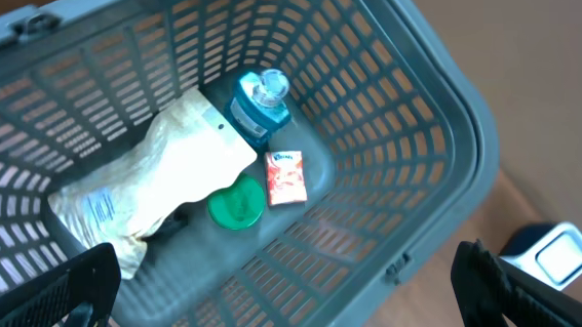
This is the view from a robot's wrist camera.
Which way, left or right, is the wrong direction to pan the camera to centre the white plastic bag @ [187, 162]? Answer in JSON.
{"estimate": "right"}

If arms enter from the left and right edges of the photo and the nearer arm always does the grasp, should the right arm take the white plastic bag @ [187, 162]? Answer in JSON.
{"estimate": "no"}

